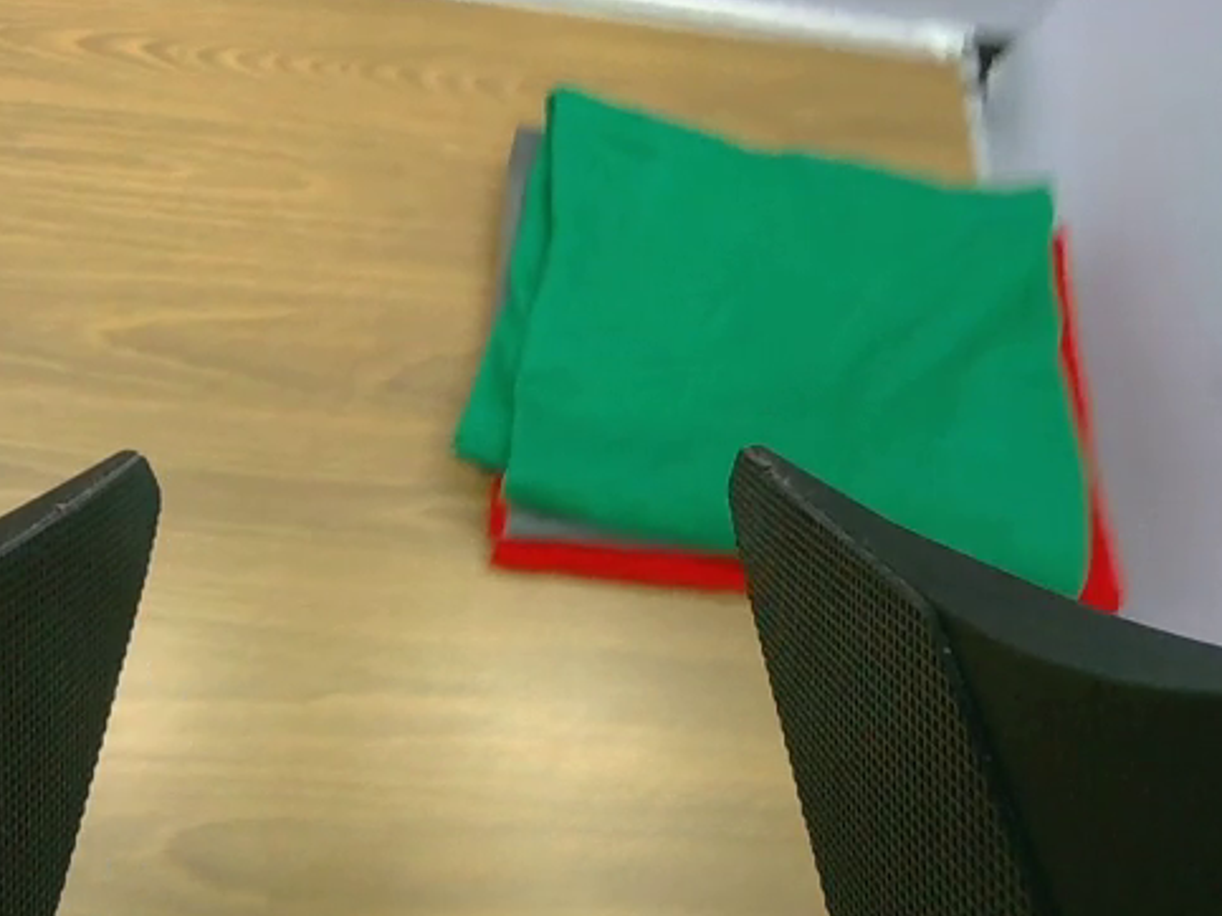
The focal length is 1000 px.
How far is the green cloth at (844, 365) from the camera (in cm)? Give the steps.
Physical size: about 24.8 cm
Edge pixels: (508, 295), (1070, 413)
Size in the image = sqrt((1070 - 508)^2 + (413 - 295)^2) = 574 px
Distance = focal length * physical size / size in the image = 1000 * 24.8 / 574 = 43.2 cm
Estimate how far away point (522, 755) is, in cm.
40.2
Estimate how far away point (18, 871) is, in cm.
10.7
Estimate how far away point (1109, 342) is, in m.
0.484
